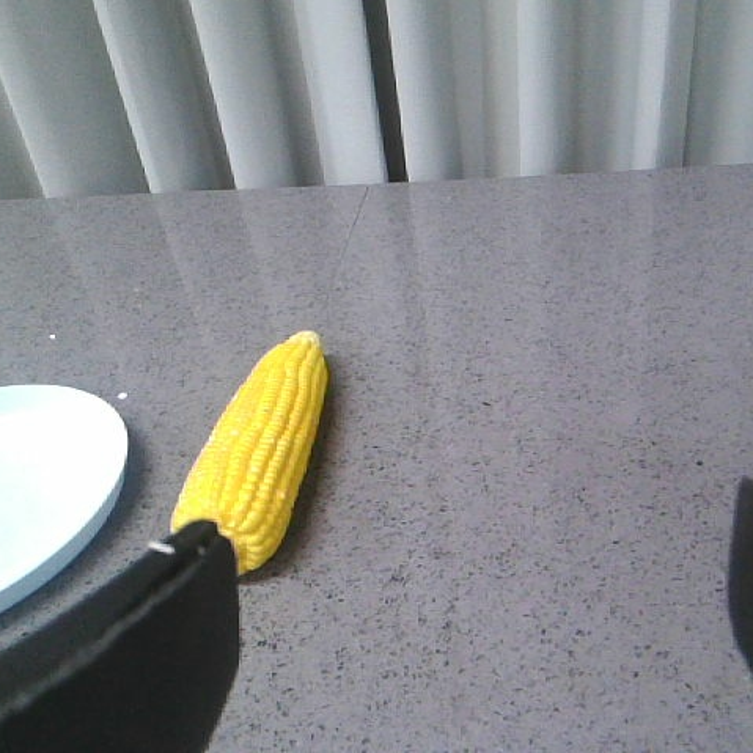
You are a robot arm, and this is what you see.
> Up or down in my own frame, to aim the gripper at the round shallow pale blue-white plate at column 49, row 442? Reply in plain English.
It's down in the gripper's frame.
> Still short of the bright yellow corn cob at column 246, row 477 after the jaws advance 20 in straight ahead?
No
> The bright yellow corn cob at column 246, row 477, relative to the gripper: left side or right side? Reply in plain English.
The bright yellow corn cob at column 246, row 477? left.
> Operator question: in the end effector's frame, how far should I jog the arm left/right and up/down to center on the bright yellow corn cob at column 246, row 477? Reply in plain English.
It's 4.3 in left and 4.2 in down.
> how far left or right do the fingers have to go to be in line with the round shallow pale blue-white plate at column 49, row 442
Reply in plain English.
9.8 in left, approximately.
